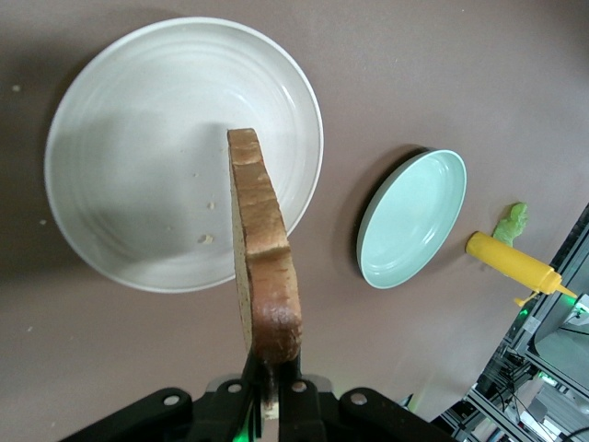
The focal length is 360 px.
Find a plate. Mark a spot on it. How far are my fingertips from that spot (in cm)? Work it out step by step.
Where the fingertips would meet: at (275, 359), depth: about 16.4 cm
Plate: at (138, 160), depth: about 23.2 cm
Ahead = object depth - fingertip depth = 23.2 - 16.4 = 6.8 cm
Right of the fingertips: about -9.3 cm
Down from the fingertips: about -10.4 cm
Total distance = sqrt(ahead^2 + right^2 + down^2) = sqrt(6.8^2 + (-9.3)^2 + (-10.4)^2) = 15.5 cm
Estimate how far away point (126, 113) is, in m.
0.22
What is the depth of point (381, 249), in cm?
48.2
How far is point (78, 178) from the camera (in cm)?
21.6
